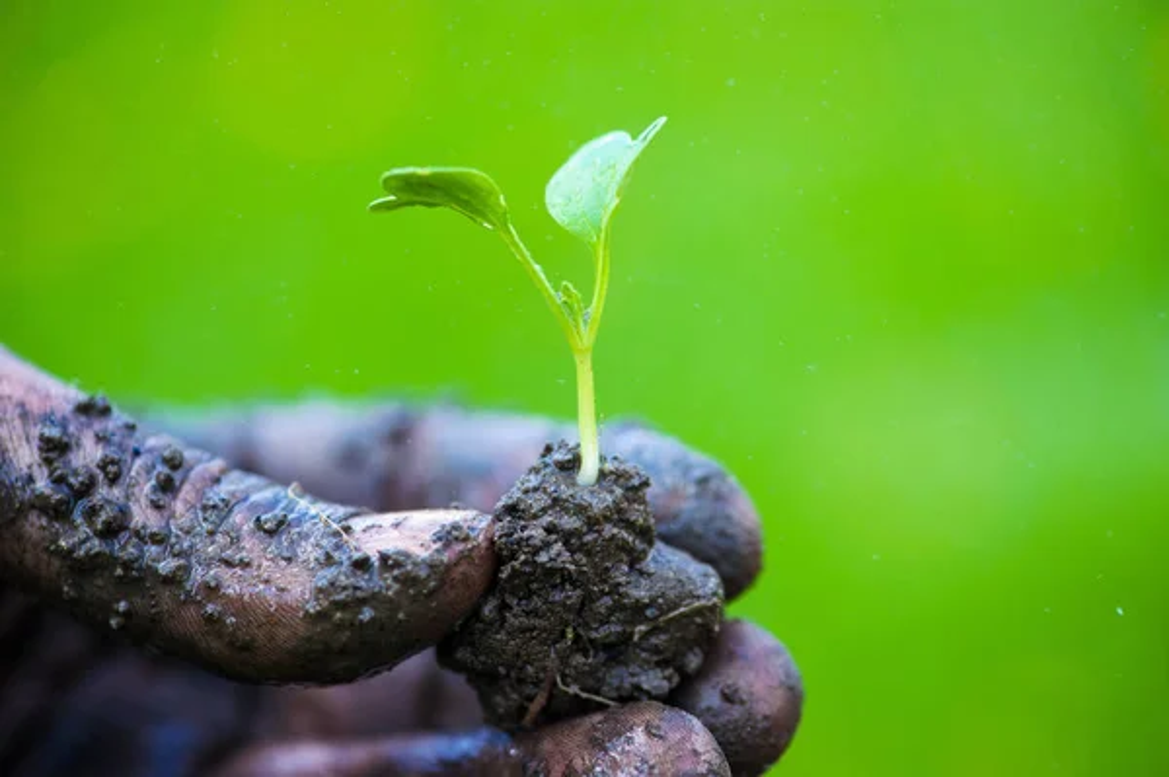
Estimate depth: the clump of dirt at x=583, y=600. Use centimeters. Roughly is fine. about 20 centimeters
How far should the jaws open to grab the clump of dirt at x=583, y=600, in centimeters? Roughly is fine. about 4 centimeters
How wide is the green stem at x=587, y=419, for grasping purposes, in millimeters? about 2 millimeters
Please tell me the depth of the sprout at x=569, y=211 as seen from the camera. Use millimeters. about 199 millimeters
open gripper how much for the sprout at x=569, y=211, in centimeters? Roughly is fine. about 4 centimeters
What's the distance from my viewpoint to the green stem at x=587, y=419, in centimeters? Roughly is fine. about 20 centimeters
